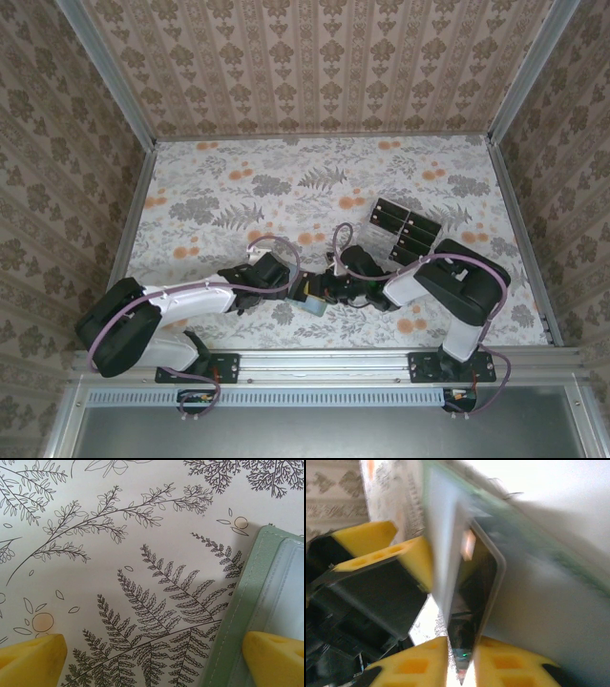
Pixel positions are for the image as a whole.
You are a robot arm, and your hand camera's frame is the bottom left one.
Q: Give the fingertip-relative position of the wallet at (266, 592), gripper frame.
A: right 5.5 cm, then up 2.3 cm, then forward 1.0 cm
